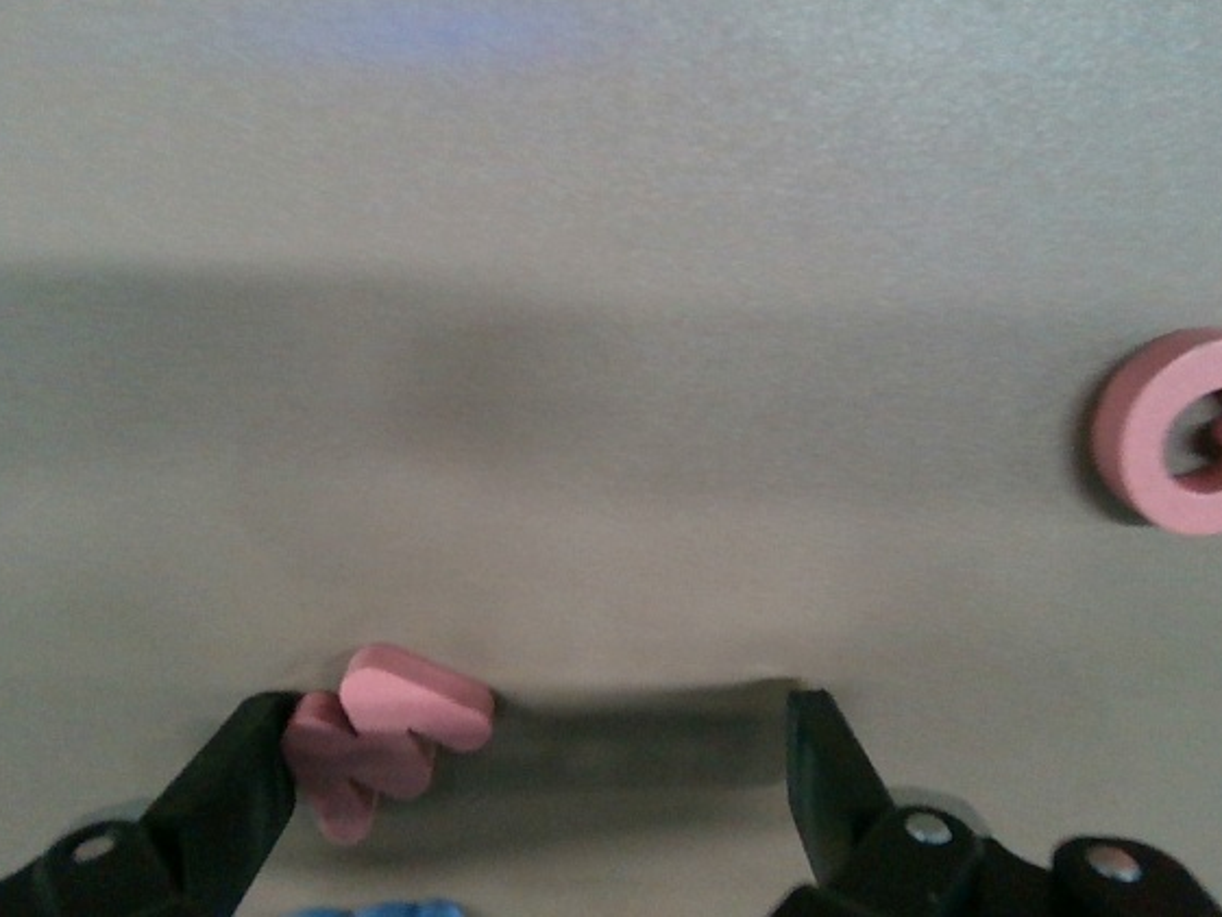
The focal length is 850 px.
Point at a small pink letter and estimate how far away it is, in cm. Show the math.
Position in the image: (382, 737)
Endpoints: (300, 792), (454, 672)
Size in the image = √((454 - 300)² + (792 - 672)²) = 195 px
Actual size ≈ 3.3 cm
Distance = focal length · actual size / size in the image = 850 · 3.3 / 195 = 14.4 cm
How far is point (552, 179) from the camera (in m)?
0.126
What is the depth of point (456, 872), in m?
0.155
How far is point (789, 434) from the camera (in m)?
0.137
